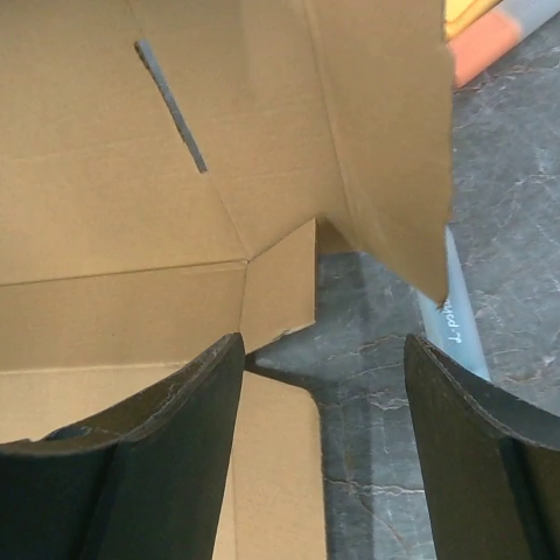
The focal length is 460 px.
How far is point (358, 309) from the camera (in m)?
0.236
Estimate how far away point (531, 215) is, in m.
0.228
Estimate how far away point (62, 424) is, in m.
0.244
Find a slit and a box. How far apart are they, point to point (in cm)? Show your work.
Slit: at (142, 47), depth: about 16.0 cm
Box: at (151, 203), depth: about 22.2 cm
Offset in the image plane: about 4.9 cm
Depth offset = 22.2 - 16.0 = 6.2 cm
Straight-line distance = sqrt(offset in the image plane^2 + depth offset^2) = sqrt(4.9^2 + 6.2^2) = 7.9 cm
